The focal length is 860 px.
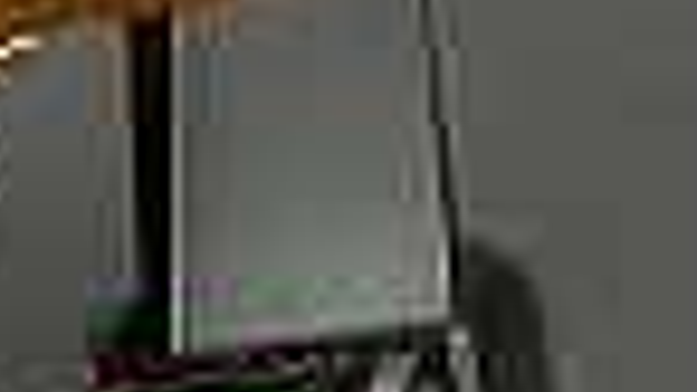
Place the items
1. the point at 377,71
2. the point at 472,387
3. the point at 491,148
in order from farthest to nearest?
the point at 377,71 → the point at 491,148 → the point at 472,387

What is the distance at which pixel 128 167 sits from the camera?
526 millimetres

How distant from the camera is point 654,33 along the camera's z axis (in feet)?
1.35

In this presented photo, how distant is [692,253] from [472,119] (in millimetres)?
117

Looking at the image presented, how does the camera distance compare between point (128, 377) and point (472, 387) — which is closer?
point (472, 387)

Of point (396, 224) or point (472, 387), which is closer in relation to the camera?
point (472, 387)

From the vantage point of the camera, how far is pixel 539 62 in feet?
1.40

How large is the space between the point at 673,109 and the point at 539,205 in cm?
7.0

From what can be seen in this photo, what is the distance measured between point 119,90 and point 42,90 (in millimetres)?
63

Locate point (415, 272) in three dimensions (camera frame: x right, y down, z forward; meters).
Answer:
(0.035, 0.041, 0.464)

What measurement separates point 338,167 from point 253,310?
9.9cm

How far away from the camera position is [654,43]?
1.345 feet

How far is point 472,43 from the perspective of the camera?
1.446 ft

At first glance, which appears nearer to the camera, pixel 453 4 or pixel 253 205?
pixel 453 4

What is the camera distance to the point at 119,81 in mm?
544

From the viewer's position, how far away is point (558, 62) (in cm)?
42.2

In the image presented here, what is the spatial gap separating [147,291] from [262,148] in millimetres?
113

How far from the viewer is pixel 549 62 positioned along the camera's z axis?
0.42 m

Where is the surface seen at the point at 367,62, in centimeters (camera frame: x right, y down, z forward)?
(1.0, -7.8, 51.9)

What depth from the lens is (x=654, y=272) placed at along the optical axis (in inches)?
15.27

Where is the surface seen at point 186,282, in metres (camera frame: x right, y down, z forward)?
(-0.101, 0.054, 0.529)

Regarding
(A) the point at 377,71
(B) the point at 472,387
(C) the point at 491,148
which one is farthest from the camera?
(A) the point at 377,71

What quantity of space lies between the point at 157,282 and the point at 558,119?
25.3cm
